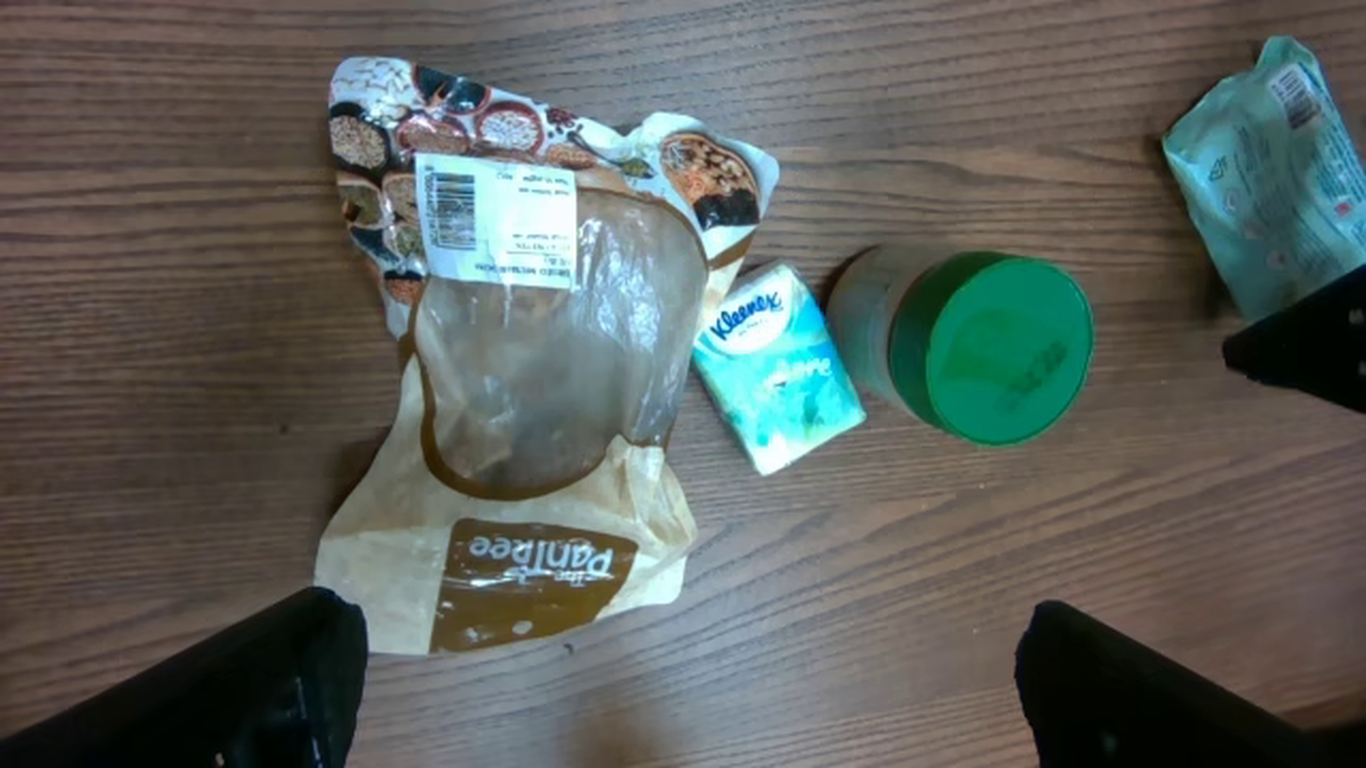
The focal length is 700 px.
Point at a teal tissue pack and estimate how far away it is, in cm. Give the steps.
Location: (765, 355)
Edge pixels: (732, 289), (817, 447)
Size in the image = √((817 - 732)² + (447 - 289)²) = 179 px
Real size ≈ 7.4 cm
Depth = focal length · real size / size in the image = 700 · 7.4 / 179 = 28.9 cm
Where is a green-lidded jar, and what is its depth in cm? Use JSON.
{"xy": [961, 329], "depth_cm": 22.9}
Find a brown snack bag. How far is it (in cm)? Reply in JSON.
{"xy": [551, 231], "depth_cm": 22.1}
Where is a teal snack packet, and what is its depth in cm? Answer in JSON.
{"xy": [1264, 163], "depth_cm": 31.9}
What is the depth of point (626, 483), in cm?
25.6
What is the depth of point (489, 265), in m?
0.223
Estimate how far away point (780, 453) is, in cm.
28.5
